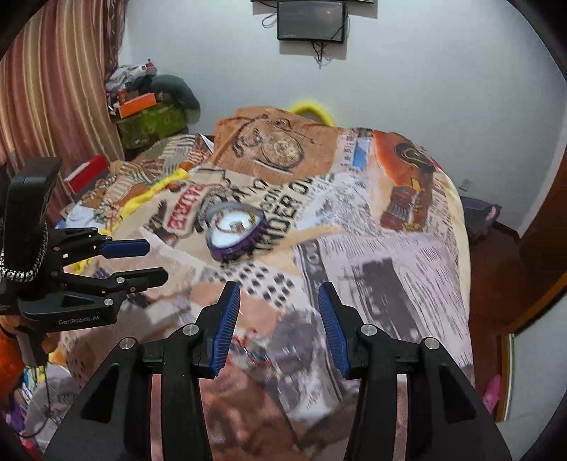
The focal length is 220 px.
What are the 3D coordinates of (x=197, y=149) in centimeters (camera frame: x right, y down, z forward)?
(-38.7, -41.8, 97.1)

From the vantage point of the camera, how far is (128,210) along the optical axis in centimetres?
48.4

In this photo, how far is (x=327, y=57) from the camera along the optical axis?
959mm

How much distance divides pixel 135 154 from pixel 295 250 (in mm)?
1798

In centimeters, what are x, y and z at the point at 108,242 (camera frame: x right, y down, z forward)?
(-16.7, 0.8, 17.1)

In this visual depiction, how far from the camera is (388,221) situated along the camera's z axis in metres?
0.390

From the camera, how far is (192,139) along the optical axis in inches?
39.00

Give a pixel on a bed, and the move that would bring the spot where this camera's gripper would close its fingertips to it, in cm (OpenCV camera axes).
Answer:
(408,248), offset (21.1, -1.4, 17.7)

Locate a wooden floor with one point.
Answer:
(496, 241)

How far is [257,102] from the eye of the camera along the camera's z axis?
4.364ft

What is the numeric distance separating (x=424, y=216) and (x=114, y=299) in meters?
0.568

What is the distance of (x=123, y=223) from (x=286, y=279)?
38.5 centimetres

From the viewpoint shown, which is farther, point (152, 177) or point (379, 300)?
point (152, 177)

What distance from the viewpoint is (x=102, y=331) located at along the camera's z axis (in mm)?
208

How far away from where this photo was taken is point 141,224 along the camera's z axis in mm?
364

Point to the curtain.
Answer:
(53, 106)

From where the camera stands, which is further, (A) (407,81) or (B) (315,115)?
(B) (315,115)

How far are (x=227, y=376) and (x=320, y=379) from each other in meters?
0.083

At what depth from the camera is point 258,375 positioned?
6.44 inches
